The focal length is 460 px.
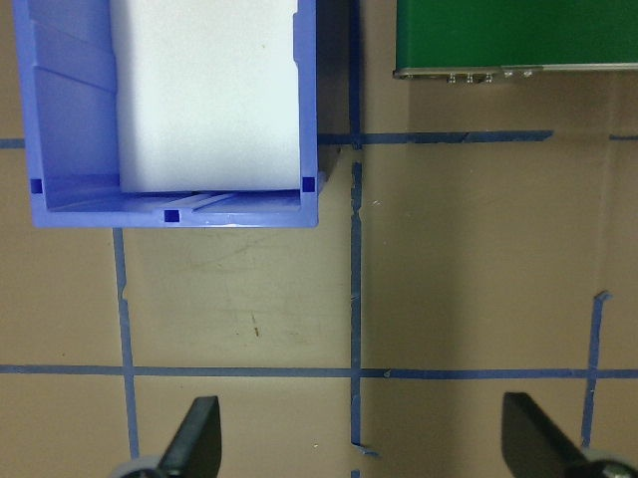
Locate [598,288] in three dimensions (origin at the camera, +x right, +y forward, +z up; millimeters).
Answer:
(271, 453, -48)

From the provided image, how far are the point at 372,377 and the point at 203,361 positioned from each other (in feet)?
0.586

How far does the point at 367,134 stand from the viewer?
44.0cm

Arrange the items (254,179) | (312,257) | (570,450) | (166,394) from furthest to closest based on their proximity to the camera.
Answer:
1. (166,394)
2. (312,257)
3. (254,179)
4. (570,450)

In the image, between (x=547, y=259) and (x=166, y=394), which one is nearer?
(x=547, y=259)

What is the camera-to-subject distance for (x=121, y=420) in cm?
50.6

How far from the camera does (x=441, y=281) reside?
0.460 meters

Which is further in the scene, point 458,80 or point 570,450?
point 458,80

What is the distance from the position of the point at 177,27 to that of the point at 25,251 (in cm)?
28.0

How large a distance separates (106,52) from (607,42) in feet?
1.329

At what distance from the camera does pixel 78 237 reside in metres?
0.473

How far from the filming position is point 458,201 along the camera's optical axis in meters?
0.446

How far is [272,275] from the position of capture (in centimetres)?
46.9

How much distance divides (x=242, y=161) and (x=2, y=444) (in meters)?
0.433

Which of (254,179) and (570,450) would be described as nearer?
(570,450)

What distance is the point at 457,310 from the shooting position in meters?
0.464

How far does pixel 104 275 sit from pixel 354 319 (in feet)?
0.863

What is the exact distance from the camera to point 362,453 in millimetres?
497

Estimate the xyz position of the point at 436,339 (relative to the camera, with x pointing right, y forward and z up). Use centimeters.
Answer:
(11.5, 47.1, -10.2)

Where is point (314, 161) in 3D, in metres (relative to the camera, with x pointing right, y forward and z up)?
(-0.006, 0.312, 0.053)

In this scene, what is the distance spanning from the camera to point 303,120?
0.309 m

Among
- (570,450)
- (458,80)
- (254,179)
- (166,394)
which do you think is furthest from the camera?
(166,394)

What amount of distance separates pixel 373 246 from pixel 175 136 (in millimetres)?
213
